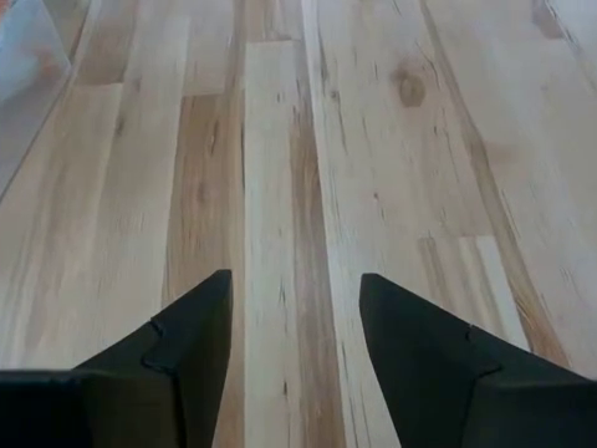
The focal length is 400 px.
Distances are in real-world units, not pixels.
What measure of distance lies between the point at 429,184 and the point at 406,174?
0.046ft

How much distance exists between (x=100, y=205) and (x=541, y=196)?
9.87 inches

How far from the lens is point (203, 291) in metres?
0.090

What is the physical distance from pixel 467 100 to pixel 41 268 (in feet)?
0.903

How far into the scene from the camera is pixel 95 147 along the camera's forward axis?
251 mm

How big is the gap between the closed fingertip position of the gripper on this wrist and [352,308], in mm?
97

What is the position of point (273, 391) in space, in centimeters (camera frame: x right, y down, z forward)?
(-1.2, 7.6, 18.2)

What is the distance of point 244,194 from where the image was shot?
23.3 cm

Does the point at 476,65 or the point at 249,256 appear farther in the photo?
the point at 476,65

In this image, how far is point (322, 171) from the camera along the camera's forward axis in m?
0.241

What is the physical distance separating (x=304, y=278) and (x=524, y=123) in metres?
0.168

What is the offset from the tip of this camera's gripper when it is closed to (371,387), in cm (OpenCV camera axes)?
(3.2, 5.3, 7.3)

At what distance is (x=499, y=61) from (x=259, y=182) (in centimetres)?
18.5

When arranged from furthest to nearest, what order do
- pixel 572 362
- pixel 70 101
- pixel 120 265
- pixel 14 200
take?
pixel 70 101 > pixel 14 200 > pixel 120 265 > pixel 572 362

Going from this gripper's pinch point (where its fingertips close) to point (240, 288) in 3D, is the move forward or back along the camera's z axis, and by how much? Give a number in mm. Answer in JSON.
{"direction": "forward", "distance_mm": 96}

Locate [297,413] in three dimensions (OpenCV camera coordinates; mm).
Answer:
(-1, 84, 177)

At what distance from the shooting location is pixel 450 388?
0.223 feet

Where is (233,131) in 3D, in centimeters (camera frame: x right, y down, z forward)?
(-4.2, -5.9, 25.6)

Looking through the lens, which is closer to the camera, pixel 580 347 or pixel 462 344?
pixel 462 344

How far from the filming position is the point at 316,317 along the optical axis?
0.198 meters

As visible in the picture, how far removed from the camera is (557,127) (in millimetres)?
255

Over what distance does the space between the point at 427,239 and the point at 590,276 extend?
78 millimetres

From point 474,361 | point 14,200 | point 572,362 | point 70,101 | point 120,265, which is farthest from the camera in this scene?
point 70,101

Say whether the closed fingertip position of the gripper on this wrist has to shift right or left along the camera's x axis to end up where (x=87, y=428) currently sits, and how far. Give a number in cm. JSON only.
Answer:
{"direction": "left", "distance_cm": 1.9}

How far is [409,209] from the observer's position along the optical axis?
0.746 feet

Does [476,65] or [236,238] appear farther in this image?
[476,65]

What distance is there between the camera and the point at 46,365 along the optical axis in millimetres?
186
